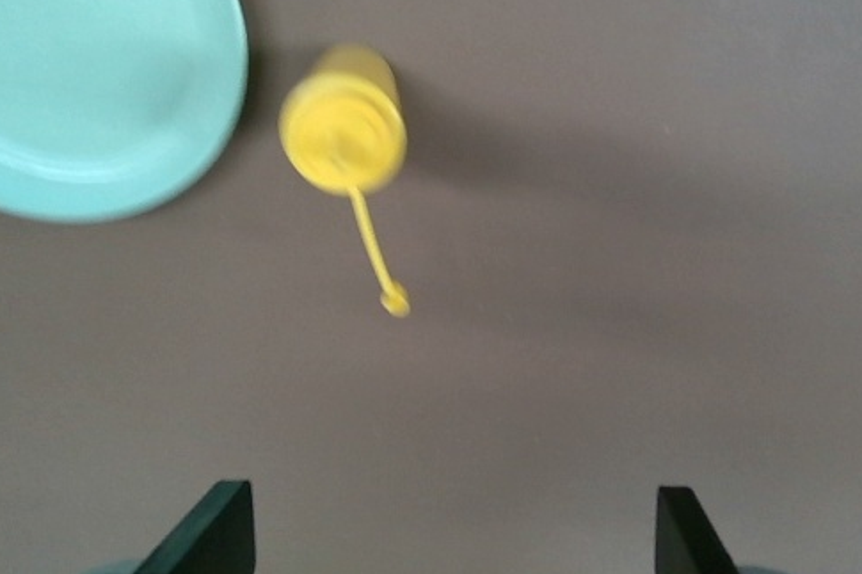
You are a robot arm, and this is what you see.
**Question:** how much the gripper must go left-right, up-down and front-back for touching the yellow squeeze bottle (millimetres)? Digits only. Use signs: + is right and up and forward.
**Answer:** [-51, +93, +110]

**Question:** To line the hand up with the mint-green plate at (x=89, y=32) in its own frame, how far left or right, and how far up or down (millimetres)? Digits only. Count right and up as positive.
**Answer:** [-212, +152]

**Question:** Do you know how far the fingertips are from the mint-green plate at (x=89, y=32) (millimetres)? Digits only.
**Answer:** 343

